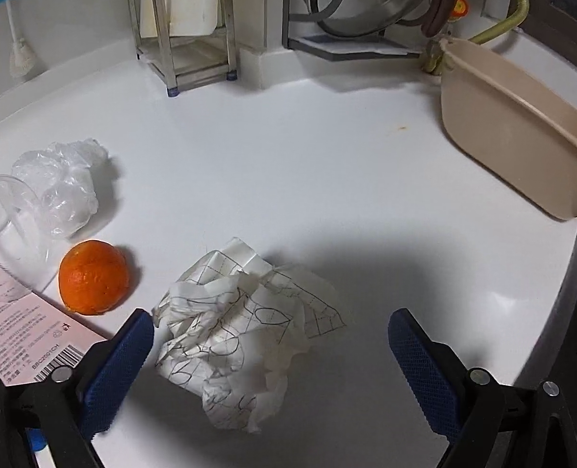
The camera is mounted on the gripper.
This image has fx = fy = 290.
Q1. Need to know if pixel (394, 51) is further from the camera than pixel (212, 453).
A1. Yes.

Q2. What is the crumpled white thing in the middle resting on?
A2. a white tabletop

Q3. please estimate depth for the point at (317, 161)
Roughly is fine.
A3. 209 mm.

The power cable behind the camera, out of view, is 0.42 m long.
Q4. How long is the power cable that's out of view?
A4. The power cable is 0.42 m long.

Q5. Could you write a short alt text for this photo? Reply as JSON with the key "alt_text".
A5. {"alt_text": "A crumpled white printed item on a white tabletop between two black gripper fingers, with a round orange object and other items to the left"}

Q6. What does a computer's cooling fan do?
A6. It moves air through the computer to carry heat away from its parts.

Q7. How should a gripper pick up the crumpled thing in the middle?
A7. pinch it gently

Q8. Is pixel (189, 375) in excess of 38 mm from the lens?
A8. Yes.

